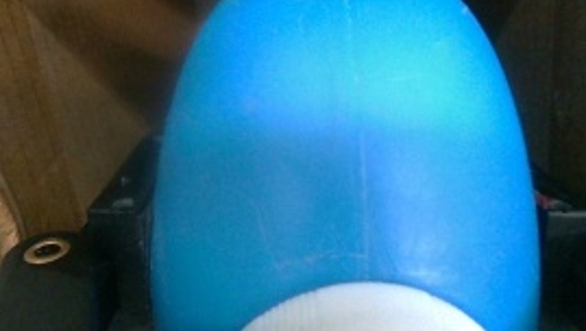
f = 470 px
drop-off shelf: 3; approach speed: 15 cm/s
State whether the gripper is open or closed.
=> Can't tell from this view
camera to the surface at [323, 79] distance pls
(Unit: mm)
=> 73 mm
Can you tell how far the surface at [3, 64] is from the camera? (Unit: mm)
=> 75 mm
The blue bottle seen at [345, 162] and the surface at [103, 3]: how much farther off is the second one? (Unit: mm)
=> 44 mm
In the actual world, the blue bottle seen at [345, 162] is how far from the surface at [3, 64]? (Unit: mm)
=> 58 mm
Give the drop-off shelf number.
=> Shelf 3
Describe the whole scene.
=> A glossy blue plastic-looking object, possibly a bottle, fills the middle of the view, with a ridged white piece showing at the bottom edge. Black mechanical parts sit on both sides of it, and the one on the left has a brass-colored ring. The background is brown and looks like wood or cardboard.
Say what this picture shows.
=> A close-up of a smooth, rounded blue object with a white part at the bottom, in front of black hardware and a brown background.
